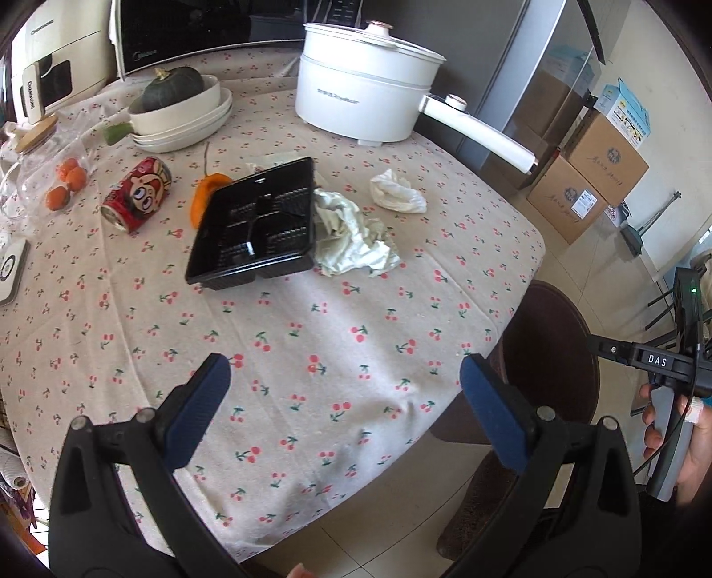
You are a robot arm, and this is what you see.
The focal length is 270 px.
Q: Check which of the white electric pot @ (x=365, y=98) and the cherry-print tablecloth @ (x=311, y=355) is farther from the camera.
A: The white electric pot is further away.
Q: Please verify whether the lens is less than 400 millimeters from the red drink can @ (x=138, y=193).
A: Yes.
Q: What's the distance to the black plastic tray @ (x=256, y=226) from the camera position (mm)?
A: It's roughly 218 millimeters from the lens.
Q: Distance from the red drink can @ (x=138, y=193) to the surface at (x=339, y=263) (mm)?
A: Roughly 228 millimeters in a straight line.
